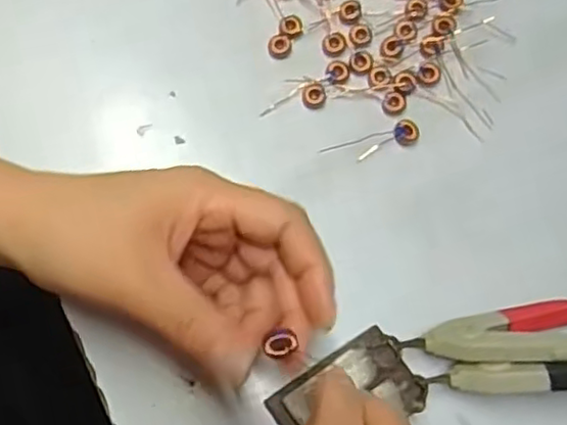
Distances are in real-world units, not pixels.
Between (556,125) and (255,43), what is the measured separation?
0.546 ft

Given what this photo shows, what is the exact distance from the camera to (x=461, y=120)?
0.362 meters

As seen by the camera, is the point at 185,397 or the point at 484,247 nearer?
the point at 185,397

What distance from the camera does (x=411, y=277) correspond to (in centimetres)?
34.3

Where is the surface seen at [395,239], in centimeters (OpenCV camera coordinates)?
(5.7, 1.4, 34.9)

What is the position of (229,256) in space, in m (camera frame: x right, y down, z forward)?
(-0.023, 0.019, 0.280)

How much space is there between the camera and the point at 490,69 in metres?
0.369

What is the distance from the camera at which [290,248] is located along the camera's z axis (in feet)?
0.832

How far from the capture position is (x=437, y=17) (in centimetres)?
37.5

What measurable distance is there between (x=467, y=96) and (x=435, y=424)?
17.0 centimetres

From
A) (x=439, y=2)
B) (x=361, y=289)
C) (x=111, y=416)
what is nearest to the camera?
(x=111, y=416)

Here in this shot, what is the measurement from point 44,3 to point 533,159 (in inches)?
11.17

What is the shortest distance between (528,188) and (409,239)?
6.8cm

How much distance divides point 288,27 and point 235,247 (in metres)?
0.154

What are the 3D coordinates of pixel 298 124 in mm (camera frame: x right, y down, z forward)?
(8, -47, 358)

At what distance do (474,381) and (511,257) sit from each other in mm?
72

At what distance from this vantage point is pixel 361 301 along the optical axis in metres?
0.338

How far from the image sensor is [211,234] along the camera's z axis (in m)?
0.256

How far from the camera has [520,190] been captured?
35.6 centimetres

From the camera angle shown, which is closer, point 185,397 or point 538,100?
point 185,397

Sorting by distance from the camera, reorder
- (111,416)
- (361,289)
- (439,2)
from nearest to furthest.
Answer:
1. (111,416)
2. (361,289)
3. (439,2)

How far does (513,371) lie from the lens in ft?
1.002

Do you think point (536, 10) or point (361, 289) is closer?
point (361, 289)
